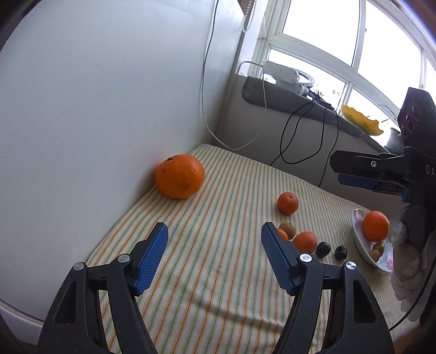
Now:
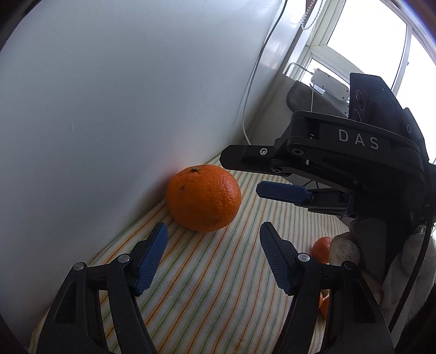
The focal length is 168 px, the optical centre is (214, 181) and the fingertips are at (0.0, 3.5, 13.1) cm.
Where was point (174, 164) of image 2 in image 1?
[155, 158]
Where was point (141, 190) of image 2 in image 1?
[135, 179]
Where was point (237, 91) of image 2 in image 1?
[192, 100]
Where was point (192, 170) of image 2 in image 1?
[169, 159]
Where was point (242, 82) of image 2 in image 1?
[195, 92]
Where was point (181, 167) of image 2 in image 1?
[162, 159]
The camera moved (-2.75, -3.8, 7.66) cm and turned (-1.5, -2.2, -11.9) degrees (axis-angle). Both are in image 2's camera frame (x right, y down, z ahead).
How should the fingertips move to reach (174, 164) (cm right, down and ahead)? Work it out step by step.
In image 1: (155, 158)
Lens distortion: too large to triangulate
Depth: about 15.7 cm
Right of the camera: about -3.9 cm
Down from the camera: about -1.6 cm
From the fingertips = (right, down, depth) - fingertips = (-3.9, -1.6, 15.7) - (0.0, 3.5, 13.1) = (-3.9, -5.1, 2.6) cm
Between the fingers? no
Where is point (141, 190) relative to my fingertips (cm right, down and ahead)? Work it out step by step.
In image 1: (135, 179)
Lens distortion: too large to triangulate
Depth: about 12.5 cm
Right of the camera: about -5.9 cm
Down from the camera: about 0.7 cm
From the fingertips = (right, down, depth) - fingertips = (-5.9, 0.7, 12.5) - (0.0, 3.5, 13.1) = (-5.9, -2.8, -0.6) cm
Between the fingers? no
